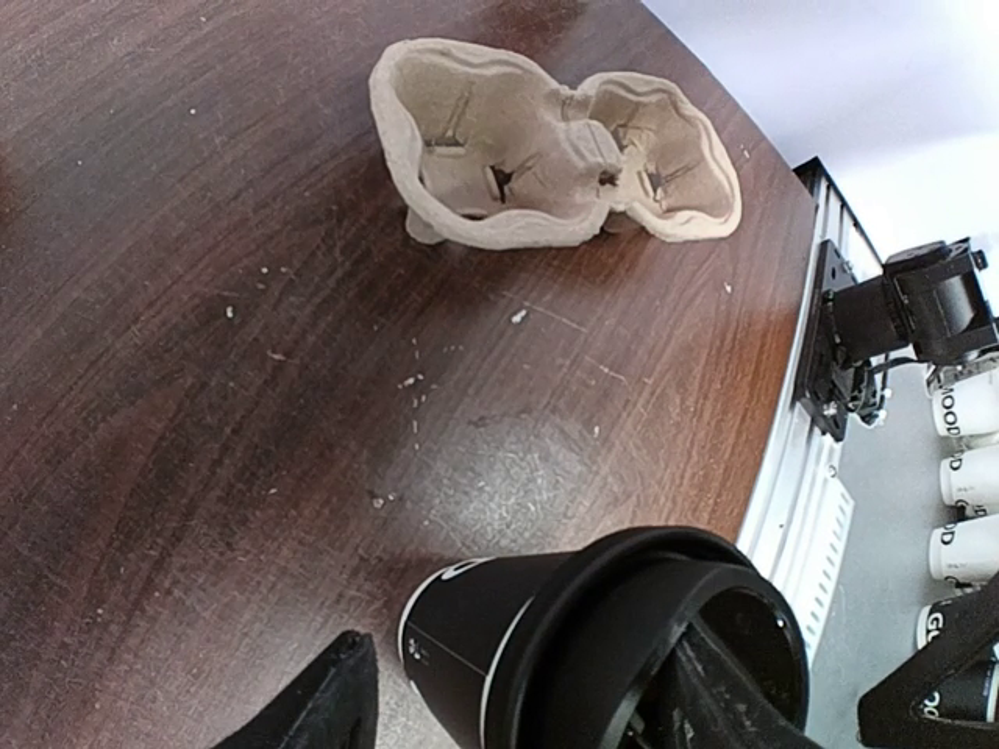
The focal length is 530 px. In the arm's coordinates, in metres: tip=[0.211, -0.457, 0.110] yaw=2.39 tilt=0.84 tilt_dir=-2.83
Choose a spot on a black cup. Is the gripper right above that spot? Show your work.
Black cup: pixel (528, 651)
Going straight down, the gripper lands at: (519, 662)
Offset right in the image ≈ -0.002 m
Offset up in the image ≈ 0.004 m
Image right, in the arm's axes = (cos(yaw), sin(yaw)) = (cos(2.39), sin(2.39)) = (-0.731, 0.683)
Image up, in the arm's axes = (-sin(yaw), cos(yaw)) = (-0.683, -0.731)
Move = offset right × image right + offset up × image up = -0.002 × (-0.731, 0.683) + 0.004 × (-0.683, -0.731) = (-0.001, -0.004) m
Goal = tip + move = (0.211, -0.457) + (-0.001, -0.004) = (0.210, -0.461) m
Distance to move = √((-0.001)² + (-0.004)²) = 0.004 m
Lined up (within 0.02 m)? 0.004 < 0.02, so yes
